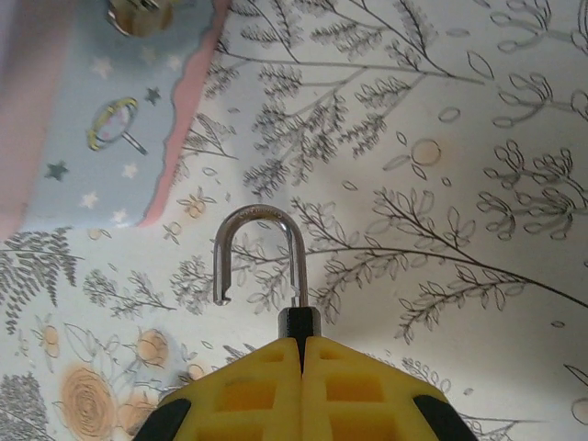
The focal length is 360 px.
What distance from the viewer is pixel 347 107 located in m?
0.129

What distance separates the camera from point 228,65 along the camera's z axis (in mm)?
148

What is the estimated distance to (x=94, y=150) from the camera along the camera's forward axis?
11.9 cm

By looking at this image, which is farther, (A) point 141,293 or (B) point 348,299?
(A) point 141,293

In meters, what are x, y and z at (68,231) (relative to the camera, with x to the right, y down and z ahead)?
(-0.120, 0.006, 0.188)

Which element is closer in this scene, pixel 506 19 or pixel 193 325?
pixel 506 19

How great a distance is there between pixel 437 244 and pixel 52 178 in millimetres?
124

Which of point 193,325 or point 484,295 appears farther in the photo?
point 193,325

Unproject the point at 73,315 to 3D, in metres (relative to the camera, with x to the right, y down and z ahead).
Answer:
(-0.118, 0.050, 0.187)

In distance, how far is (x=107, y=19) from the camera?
10.5 cm

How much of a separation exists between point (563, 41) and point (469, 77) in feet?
0.085

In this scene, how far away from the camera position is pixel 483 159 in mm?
112

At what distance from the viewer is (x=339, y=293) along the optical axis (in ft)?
0.430

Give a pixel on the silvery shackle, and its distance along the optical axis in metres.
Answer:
(255, 212), 0.118 metres

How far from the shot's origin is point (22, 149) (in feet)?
0.323

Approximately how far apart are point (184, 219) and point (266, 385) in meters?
0.102

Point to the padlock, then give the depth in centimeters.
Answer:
[299,323], 10.0 centimeters

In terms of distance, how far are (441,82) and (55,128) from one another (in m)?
0.121

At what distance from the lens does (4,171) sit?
3.80 inches
